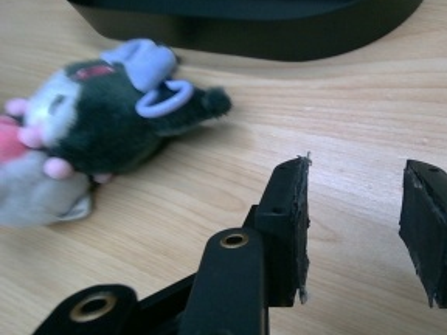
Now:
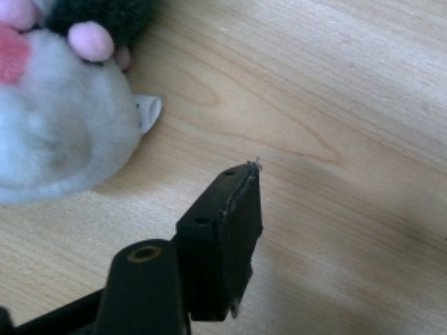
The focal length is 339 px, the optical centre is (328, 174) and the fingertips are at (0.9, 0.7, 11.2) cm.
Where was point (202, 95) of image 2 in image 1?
[234, 204]
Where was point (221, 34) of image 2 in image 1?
[245, 163]
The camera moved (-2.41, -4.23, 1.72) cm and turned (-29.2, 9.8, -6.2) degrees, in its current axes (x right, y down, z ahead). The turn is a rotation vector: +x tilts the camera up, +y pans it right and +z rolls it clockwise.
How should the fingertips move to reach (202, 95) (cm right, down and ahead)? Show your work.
Match in image 1: (234, 204)
Lens distortion: small
Without the rotation = (234, 204) rotated by (29.2, -9.8, 6.2) degrees = (160, 1)
Disparity in y = 1 − 95 = -94 px
Pixels from centre = 1 − 174 = -173 px
Depth = (focal length × move down − pixels from centre × move ahead) ÷ disparity = (339 × (-4.23) − (-173) × 1.72) ÷ (-94) = (-1433.97 − (-297.56)) ÷ (-94) = -1136.41 ÷ (-94) = 12.1 cm
Right of the camera = (x − centre x) × depth ÷ focal length = (202 − 328) × 12.1 ÷ 339 = -4.5 cm
Down from the camera = (y − centre y) × depth ÷ focal length = (95 − 174) × 12.1 ÷ 339 = -2.8 cm
Offset = (right, down, depth) − fingertips = (-4.5, -2.8, 12.1) − (0.9, 0.7, 11.2) = (-5.4, -3.5, 0.9) cm
Would closing now pinch that exact spot? no
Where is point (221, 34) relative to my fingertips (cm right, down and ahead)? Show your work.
Match in image 1: (245, 163)
Lens distortion: small
Without the rotation = (245, 163) rotated by (29.2, -9.8, 6.2) degrees = (170, -54)
Disparity in y = -54 − 34 = -88 px
Pixels from centre = -54 − 174 = -228 px
Depth = (focal length × move down − pixels from centre × move ahead) ÷ disparity = (339 × (-4.23) − (-228) × 1.72) ÷ (-88) = (-1433.97 − (-392.16)) ÷ (-88) = -1041.81 ÷ (-88) = 11.8 cm
Right of the camera = (x − centre x) × depth ÷ focal length = (221 − 328) × 11.8 ÷ 339 = -3.7 cm
Down from the camera = (y − centre y) × depth ÷ focal length = (34 − 174) × 11.8 ÷ 339 = -4.9 cm
Offset = (right, down, depth) − fingertips = (-3.7, -4.9, 11.8) − (0.9, 0.7, 11.2) = (-4.6, -5.6, 0.6) cm
Would closing now pinch that exact spot? no
